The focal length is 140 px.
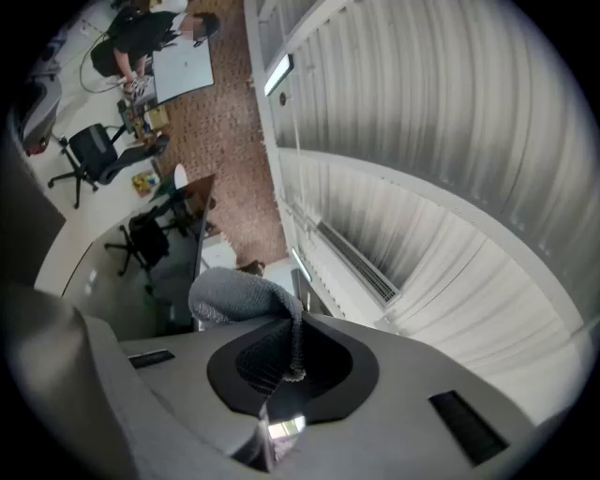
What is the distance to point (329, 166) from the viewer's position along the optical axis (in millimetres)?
1819

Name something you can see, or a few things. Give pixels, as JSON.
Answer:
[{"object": "cloth", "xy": [239, 295]}]

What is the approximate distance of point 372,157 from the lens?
1.158 metres

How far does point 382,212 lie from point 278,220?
3158 millimetres

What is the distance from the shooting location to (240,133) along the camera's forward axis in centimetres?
246.8

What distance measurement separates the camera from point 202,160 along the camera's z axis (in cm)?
244.8

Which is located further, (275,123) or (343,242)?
(275,123)

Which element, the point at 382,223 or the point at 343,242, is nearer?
the point at 382,223

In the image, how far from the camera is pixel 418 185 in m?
0.714

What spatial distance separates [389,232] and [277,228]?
3336 millimetres

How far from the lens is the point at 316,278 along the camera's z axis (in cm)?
405.8

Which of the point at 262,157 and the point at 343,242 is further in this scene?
the point at 262,157

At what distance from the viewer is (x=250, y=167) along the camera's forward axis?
9.764 feet

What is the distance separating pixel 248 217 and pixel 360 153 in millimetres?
3146

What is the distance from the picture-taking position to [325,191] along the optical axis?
2.169 metres

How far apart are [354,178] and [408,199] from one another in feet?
2.195

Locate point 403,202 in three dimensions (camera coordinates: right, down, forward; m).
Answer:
(0.888, -0.296, 1.036)

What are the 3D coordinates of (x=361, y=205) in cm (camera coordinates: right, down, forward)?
(71.5, -36.9, 154.8)
